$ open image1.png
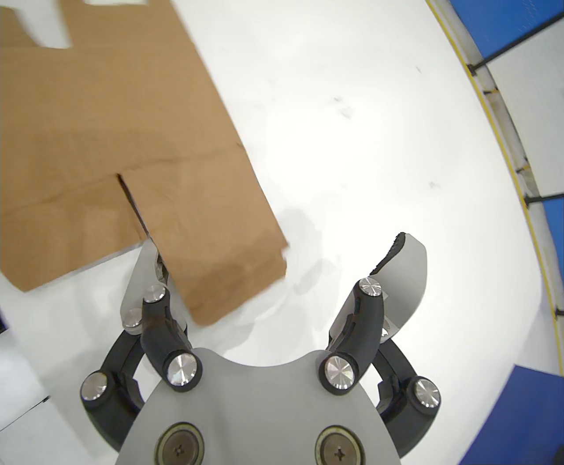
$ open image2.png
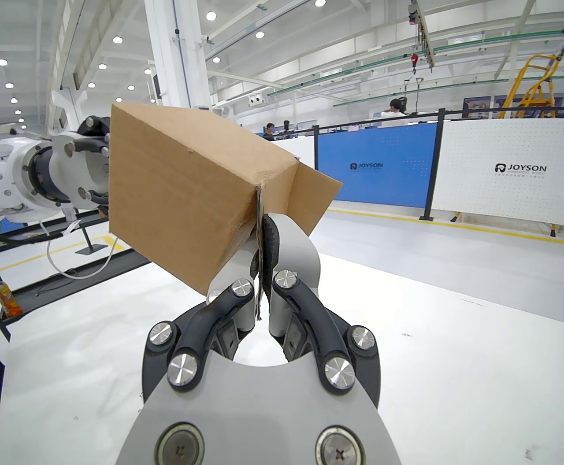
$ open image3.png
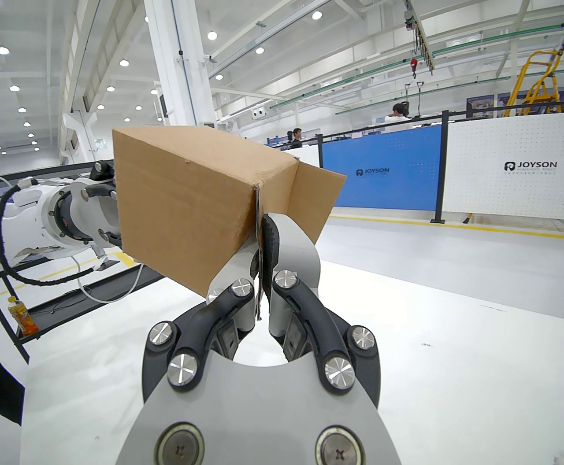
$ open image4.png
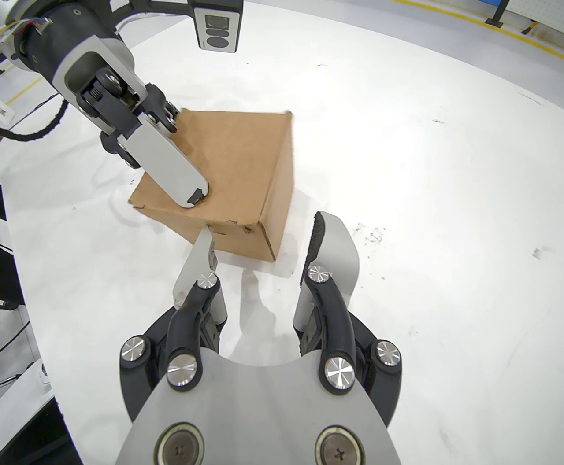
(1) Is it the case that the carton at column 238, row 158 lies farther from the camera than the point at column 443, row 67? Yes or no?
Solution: No
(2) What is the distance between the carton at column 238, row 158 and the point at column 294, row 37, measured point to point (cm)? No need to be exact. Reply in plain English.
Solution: I'd say 36 centimeters.
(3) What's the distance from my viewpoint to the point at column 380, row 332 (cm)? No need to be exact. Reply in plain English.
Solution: Its depth is about 15 centimeters.
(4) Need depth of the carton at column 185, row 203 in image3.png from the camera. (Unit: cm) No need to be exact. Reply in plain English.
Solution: Roughly 12 centimeters.
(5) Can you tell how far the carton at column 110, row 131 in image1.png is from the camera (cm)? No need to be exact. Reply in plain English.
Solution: 13 centimeters.
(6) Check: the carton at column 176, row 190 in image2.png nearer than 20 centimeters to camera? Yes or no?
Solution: Yes
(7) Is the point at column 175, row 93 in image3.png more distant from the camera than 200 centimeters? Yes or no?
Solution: Yes
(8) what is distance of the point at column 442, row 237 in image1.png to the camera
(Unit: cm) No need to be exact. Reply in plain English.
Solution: Estimated at 24 centimeters.
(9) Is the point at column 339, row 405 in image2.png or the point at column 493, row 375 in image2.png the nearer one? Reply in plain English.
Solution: Going with the point at column 339, row 405 in image2.png.
